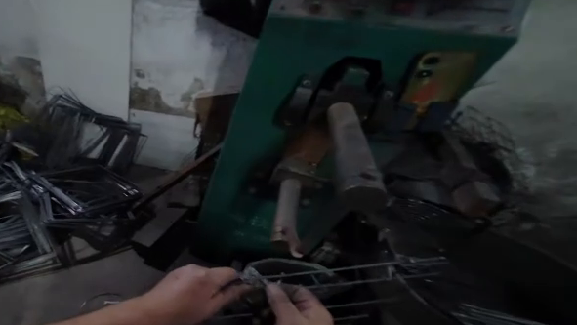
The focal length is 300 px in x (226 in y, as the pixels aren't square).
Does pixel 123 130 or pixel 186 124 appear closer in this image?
pixel 123 130

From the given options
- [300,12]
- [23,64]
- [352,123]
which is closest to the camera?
[352,123]

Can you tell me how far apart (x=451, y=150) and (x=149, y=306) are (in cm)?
55.4

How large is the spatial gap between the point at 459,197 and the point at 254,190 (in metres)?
0.399

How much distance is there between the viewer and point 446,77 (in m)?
0.644

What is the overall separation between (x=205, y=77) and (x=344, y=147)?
1045mm

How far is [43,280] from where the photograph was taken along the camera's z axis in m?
0.760

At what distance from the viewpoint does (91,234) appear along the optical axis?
987 millimetres

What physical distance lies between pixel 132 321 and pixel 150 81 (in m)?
1.297

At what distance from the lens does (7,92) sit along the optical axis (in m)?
1.194

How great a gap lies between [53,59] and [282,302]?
4.923 feet

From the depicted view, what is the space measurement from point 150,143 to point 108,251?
74.6 cm

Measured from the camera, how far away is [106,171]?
1.223m

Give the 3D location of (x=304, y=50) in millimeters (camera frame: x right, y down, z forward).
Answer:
(18, -254, 614)

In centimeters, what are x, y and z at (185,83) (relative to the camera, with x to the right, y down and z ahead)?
(-41.8, -45.6, 129.6)

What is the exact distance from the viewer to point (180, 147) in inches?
57.96

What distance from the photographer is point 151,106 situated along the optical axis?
4.378 ft

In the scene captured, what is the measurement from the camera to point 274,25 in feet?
1.918

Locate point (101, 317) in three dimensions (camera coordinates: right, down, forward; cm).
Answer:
(-16.1, 19.1, 22.4)

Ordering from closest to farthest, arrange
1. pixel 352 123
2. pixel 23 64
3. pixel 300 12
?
pixel 352 123 → pixel 300 12 → pixel 23 64

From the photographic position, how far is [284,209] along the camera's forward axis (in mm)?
617
